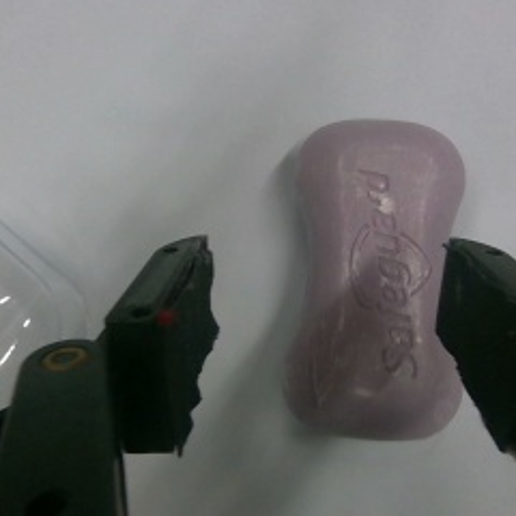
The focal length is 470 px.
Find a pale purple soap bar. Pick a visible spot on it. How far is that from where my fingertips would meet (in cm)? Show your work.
Where the fingertips would meet: pixel (323, 289), depth ~ 11.4 cm
Pale purple soap bar: pixel (370, 383), depth ~ 12.2 cm
Ahead = object depth - fingertip depth = 12.2 - 11.4 = 0.8 cm
Right of the fingertips ~ 1.3 cm
Down from the fingertips ~ 2.5 cm
Straight-line distance = sqrt(ahead**2 + right**2 + down**2) = sqrt(0.8**2 + 1.3**2 + 2.5**2) = 2.9 cm
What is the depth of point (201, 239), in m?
0.107
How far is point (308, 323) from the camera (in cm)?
13.2
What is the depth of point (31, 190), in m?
0.164
